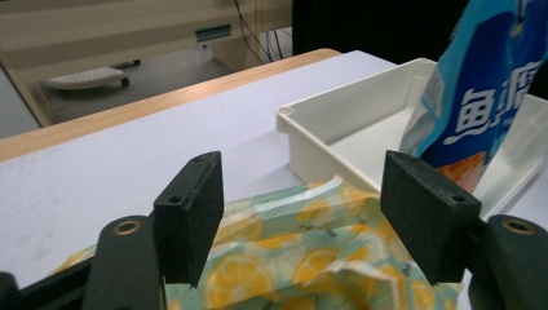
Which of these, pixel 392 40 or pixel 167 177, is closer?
pixel 167 177

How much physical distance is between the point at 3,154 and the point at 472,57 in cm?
53.6

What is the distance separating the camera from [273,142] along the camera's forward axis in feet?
1.293

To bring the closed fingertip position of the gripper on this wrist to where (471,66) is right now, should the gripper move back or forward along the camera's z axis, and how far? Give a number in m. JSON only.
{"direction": "forward", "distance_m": 0.063}

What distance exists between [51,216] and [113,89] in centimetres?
171.6

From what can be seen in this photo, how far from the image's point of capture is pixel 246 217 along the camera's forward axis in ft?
0.596

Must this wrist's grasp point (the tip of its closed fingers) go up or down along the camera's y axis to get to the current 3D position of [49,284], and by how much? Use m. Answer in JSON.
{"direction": "down", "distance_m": 0.019}

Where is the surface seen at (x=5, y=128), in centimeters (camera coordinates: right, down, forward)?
(-110.4, -11.0, 114.5)

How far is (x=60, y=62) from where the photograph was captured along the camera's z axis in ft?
3.840

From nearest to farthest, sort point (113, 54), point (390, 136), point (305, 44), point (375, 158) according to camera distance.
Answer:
point (375, 158) < point (390, 136) < point (113, 54) < point (305, 44)

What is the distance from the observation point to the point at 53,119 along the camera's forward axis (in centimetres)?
148.1

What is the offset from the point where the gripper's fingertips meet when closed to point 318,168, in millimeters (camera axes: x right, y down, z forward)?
(36, 6, 176)

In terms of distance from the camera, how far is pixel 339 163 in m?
0.252

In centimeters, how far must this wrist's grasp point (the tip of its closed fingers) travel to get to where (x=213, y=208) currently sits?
3.8

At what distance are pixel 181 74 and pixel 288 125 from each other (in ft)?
6.039

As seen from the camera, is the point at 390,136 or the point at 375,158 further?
the point at 390,136

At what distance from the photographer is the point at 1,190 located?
31.7 centimetres

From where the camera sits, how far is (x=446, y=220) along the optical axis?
2.70 inches

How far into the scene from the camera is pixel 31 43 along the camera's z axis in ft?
3.568

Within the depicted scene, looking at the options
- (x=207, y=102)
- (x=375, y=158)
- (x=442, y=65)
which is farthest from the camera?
(x=207, y=102)

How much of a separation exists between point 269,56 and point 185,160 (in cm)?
164.2

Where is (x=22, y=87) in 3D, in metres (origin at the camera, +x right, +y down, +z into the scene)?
(-1.018, -0.275, 1.125)

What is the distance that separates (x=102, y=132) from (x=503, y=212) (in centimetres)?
51.9

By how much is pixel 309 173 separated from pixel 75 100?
71.97 inches

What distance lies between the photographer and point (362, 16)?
4.548ft

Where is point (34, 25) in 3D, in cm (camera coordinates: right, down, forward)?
(-91.7, -49.7, 106.5)

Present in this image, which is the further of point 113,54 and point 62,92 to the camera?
point 62,92
